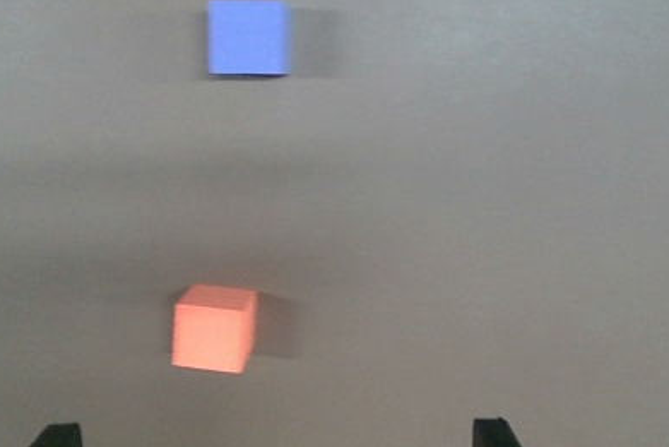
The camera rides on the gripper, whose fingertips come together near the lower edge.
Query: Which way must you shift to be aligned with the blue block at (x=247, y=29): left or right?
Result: left
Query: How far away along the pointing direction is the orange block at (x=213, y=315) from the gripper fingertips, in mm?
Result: 425mm
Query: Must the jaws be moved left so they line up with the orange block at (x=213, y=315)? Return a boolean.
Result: true
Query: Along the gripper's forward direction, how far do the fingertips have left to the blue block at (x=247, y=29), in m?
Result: 0.400m
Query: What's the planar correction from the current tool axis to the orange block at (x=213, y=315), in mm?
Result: left 84mm and down 102mm
